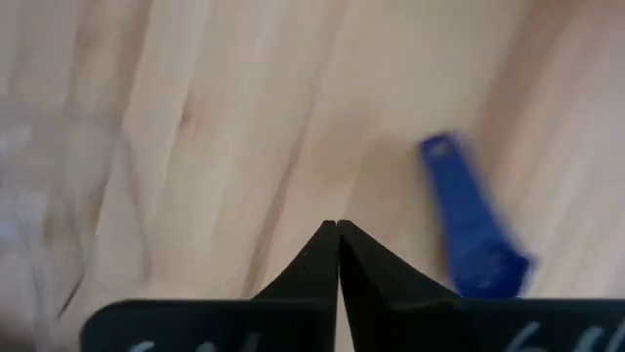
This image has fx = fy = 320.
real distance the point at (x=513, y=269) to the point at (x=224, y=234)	22 cm
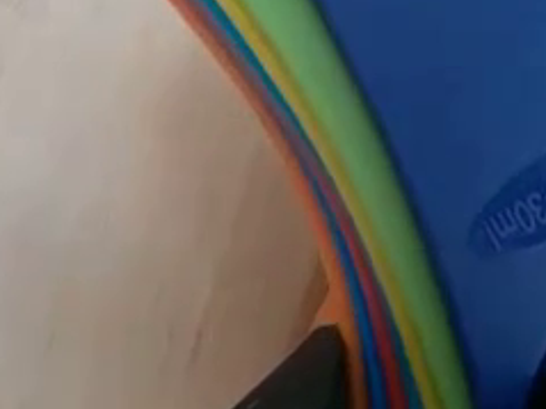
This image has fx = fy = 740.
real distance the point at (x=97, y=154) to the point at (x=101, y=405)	5 cm
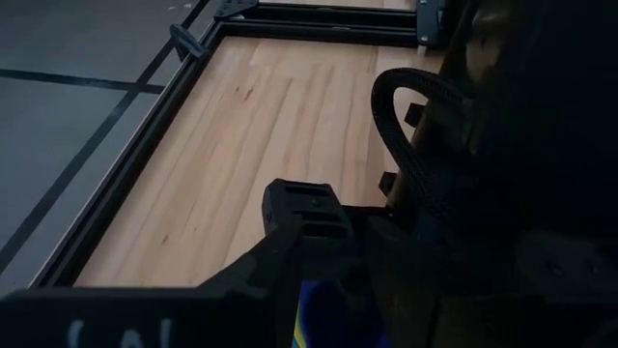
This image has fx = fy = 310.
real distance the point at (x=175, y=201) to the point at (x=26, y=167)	172 cm
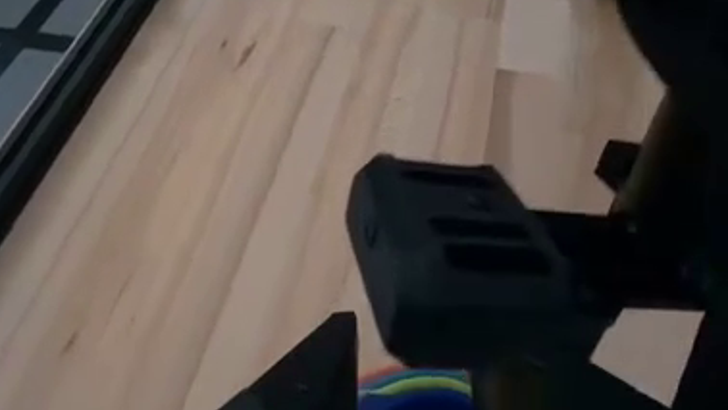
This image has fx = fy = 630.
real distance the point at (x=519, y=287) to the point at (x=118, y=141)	33 cm
